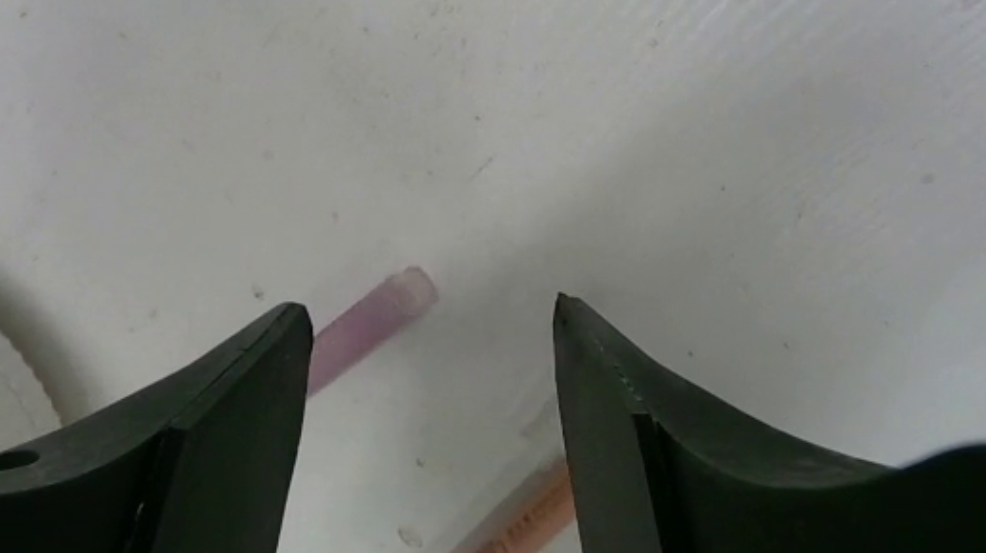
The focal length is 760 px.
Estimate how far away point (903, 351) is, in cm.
16.3
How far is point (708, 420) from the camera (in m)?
0.08
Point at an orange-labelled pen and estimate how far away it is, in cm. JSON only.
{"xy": [544, 513], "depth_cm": 19.8}
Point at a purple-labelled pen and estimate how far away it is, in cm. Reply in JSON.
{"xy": [405, 294], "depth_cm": 18.7}
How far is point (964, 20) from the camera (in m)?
0.14
